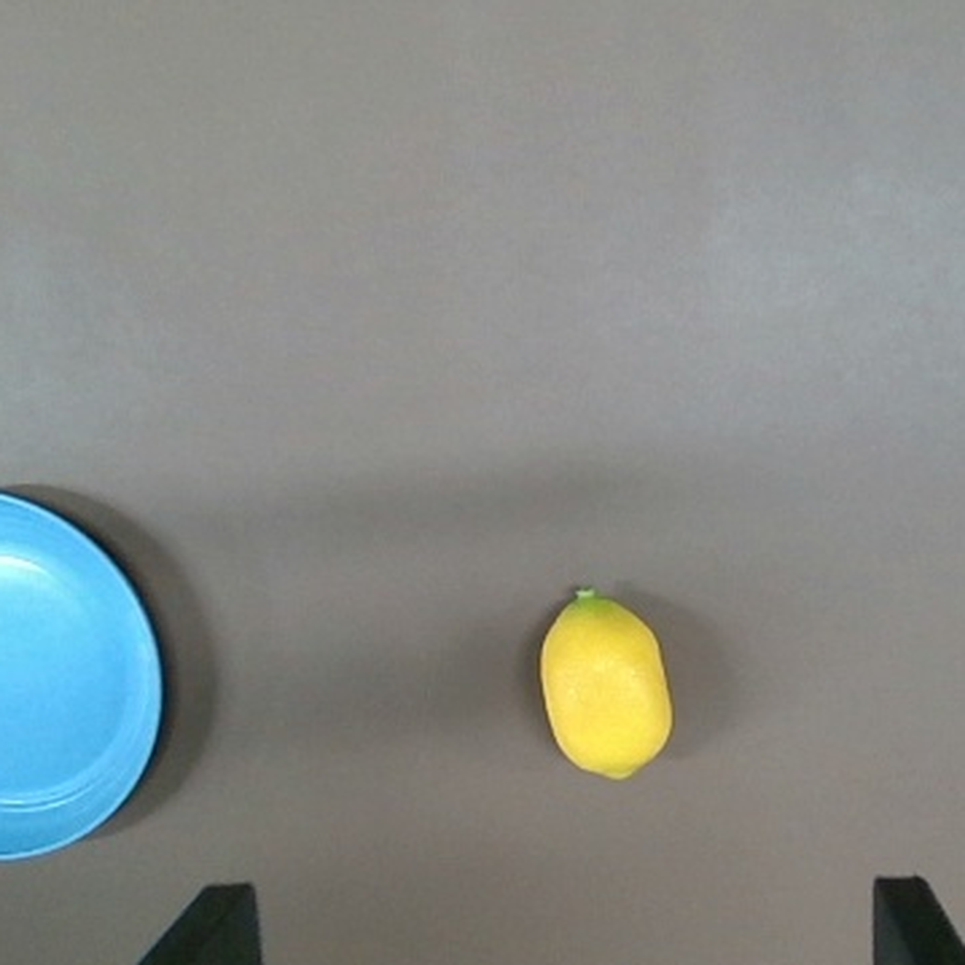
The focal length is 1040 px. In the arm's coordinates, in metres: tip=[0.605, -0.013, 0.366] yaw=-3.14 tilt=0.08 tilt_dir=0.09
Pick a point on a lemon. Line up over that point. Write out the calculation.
Lemon: pixel (606, 684)
Spot straight below the gripper: (665, 542)
Error right in the image: about -0.026 m
Error up in the image: about -0.059 m
Image right, in the arm's axes = (cos(yaw), sin(yaw)) = (cos(-3.14), sin(-3.14)) = (-1.000, -0.002)
Image up, in the arm's axes = (-sin(yaw), cos(yaw)) = (0.002, -1.000)
Move = error right * image right + error up * image up = -0.026 * (-1.000, -0.002) + (-0.059) * (0.002, -1.000) = (0.026, 0.059) m
New position = tip + move = (0.605, -0.013) + (0.026, 0.059) = (0.631, 0.046) m
Distance to move = sqrt(0.026^2 + 0.059^2) = 0.064 m
Lined up to begin with (within 0.02 m)? 0.064 >= 0.02, so no
